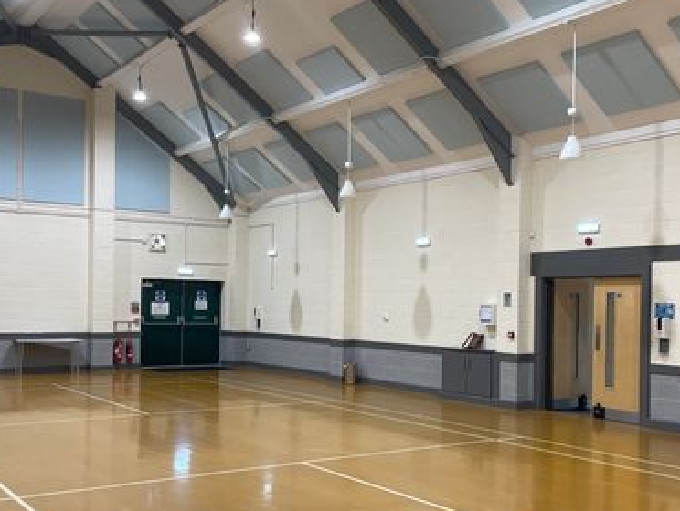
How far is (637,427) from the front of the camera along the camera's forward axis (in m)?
11.2

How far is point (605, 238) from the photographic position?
11.9m

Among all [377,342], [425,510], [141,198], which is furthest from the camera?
[141,198]

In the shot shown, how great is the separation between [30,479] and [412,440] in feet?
14.5

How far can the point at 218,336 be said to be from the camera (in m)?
20.7

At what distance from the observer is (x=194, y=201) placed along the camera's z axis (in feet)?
67.0

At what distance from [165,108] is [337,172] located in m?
4.30

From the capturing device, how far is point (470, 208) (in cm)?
1423

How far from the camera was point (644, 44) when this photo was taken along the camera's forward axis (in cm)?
1026

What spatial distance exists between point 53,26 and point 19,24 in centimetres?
77

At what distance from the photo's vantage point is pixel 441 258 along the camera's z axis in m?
14.8

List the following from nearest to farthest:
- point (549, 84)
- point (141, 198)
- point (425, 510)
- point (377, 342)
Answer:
point (425, 510) → point (549, 84) → point (377, 342) → point (141, 198)

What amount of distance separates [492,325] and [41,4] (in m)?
10.5

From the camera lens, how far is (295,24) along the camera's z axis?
13.6m

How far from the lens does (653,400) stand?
11.1 m

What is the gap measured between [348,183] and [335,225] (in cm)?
307

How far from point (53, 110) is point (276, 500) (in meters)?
14.0

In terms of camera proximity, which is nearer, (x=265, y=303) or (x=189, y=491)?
(x=189, y=491)

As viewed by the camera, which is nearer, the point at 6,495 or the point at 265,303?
the point at 6,495

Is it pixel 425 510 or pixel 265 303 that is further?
pixel 265 303

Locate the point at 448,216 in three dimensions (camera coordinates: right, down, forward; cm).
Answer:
(193, -69, 1469)

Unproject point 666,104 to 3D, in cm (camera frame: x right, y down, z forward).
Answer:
(427, -197, 1079)

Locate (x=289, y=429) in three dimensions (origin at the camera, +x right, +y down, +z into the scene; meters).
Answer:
(-0.66, 2.29, 10.78)
